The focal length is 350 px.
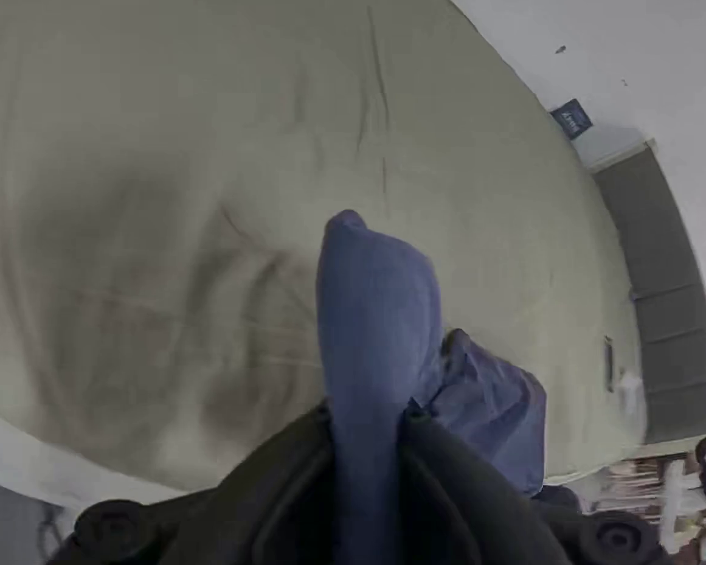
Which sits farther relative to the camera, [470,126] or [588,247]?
[588,247]

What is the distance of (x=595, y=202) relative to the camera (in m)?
1.022

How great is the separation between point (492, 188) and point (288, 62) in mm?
364

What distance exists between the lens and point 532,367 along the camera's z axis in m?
0.452

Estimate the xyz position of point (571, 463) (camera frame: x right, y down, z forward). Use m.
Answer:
(0.387, 0.342, 0.492)

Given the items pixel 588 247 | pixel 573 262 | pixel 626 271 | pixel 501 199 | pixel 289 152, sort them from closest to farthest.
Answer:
pixel 289 152 → pixel 501 199 → pixel 573 262 → pixel 588 247 → pixel 626 271

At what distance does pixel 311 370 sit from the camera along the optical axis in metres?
0.250

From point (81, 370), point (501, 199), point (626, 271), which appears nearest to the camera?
point (81, 370)

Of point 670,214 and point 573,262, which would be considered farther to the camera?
point 670,214

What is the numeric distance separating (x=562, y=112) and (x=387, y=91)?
111.9 centimetres

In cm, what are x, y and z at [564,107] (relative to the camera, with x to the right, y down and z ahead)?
(82.4, -66.9, 105.8)

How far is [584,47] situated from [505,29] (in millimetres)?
298

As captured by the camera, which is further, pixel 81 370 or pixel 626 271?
pixel 626 271

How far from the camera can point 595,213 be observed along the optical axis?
97.3cm

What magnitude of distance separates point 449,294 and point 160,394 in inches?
11.53

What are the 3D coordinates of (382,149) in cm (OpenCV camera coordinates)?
(3.1, -14.5, 35.7)

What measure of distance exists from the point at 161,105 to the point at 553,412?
0.634m

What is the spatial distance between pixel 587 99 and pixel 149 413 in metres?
1.521

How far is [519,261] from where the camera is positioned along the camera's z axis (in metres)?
0.497

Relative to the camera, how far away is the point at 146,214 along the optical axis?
0.203m

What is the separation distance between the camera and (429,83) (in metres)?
0.474

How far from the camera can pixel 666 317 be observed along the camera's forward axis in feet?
2.634

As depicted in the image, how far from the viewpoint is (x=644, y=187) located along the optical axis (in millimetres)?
992
